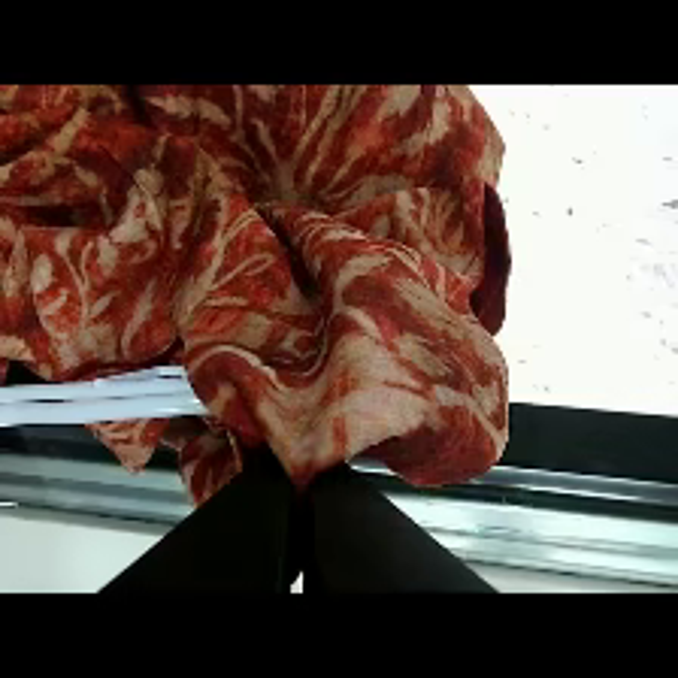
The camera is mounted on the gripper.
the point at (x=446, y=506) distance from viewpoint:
44.5 cm.
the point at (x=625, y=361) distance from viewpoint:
40.9 cm.
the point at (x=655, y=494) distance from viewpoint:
42.2 cm.
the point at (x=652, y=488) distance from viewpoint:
42.2 cm.
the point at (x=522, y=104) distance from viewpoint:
39.3 cm.
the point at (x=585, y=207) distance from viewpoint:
39.8 cm.
